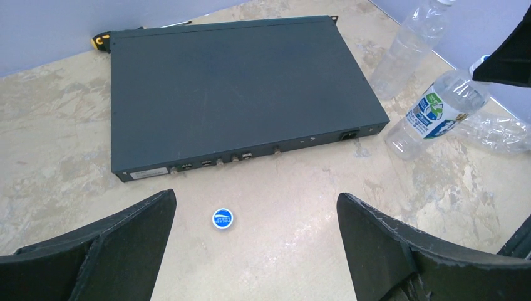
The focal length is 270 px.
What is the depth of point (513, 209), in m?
0.457
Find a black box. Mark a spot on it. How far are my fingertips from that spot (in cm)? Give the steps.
Where the fingertips would meet: pixel (255, 196), depth ~ 14.8 cm
Black box: pixel (238, 94), depth ~ 45.3 cm
Ahead = object depth - fingertip depth = 45.3 - 14.8 = 30.5 cm
Right of the fingertips ~ -4.4 cm
Down from the fingertips ~ -12.0 cm
Distance = sqrt(ahead**2 + right**2 + down**2) = sqrt(30.5**2 + (-4.4)**2 + (-12.0)**2) = 33.1 cm
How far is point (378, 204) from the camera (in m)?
0.433
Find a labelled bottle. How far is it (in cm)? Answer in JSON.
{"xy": [438, 113], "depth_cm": 37.4}
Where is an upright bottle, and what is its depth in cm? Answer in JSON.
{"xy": [410, 47], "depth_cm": 43.9}
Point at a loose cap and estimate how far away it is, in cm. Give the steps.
Pixel: (222, 218)
Edge pixels: (212, 218), (233, 218)
Size in pixels = 233 - 212 = 21 px
True size ~ 3.0 cm
Distance = focal length * true size / size in pixels = 270 * 3.0 / 21 = 38.6 cm
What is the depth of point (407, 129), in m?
0.432
